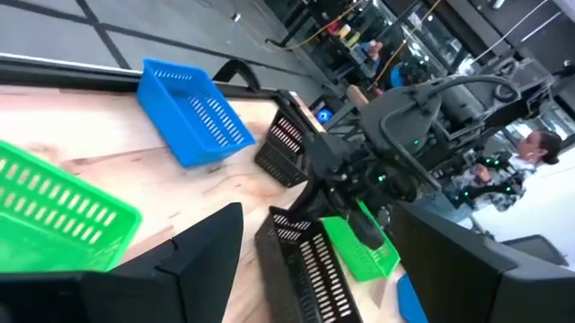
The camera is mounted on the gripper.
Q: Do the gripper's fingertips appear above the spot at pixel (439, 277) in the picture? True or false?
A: True.
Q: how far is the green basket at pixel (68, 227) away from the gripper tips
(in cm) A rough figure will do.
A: Roughly 23 centimetres.
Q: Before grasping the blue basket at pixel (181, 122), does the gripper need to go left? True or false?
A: True.
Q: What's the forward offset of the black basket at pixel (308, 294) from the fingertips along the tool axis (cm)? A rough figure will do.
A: Roughly 20 centimetres.
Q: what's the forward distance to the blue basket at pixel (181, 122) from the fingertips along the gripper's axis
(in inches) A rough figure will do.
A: Roughly 10 inches.
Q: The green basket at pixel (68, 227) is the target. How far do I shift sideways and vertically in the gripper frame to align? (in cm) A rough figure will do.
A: Left: 19 centimetres, down: 7 centimetres.
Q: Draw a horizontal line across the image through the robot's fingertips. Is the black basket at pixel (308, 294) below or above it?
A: Below.
